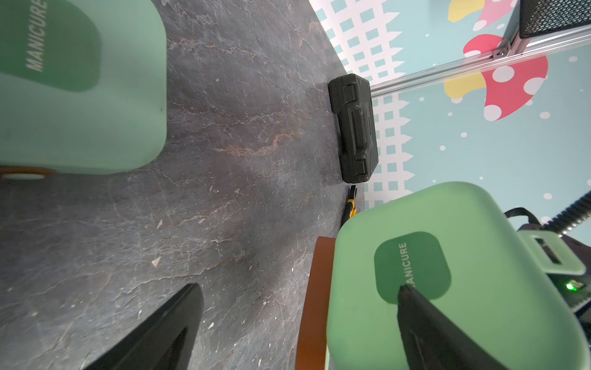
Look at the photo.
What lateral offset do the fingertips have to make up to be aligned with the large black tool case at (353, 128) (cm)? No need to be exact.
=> Right 13 cm
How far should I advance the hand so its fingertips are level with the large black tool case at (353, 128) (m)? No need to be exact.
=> Approx. 0.42 m
